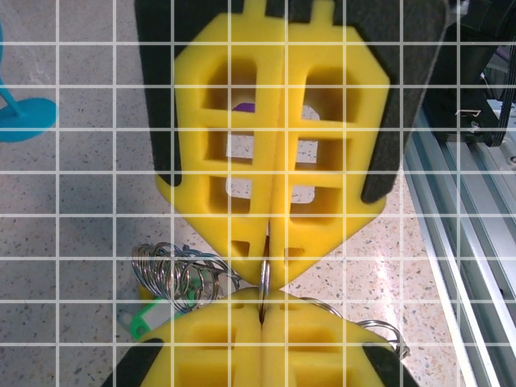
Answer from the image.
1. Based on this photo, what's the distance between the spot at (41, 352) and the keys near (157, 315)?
8.5 centimeters
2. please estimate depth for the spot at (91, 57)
43.3 centimeters
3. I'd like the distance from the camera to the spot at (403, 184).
29.6 centimeters
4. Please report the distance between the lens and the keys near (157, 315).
21.2 centimeters
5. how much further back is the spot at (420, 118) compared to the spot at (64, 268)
10.2 centimeters
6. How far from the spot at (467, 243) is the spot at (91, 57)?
49.9 centimeters
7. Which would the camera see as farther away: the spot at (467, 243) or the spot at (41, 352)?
The spot at (467, 243)
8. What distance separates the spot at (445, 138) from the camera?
32.7 centimeters
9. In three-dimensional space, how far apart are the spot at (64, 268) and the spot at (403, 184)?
30.4 centimeters
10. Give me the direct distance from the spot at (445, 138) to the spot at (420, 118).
3.9 centimeters
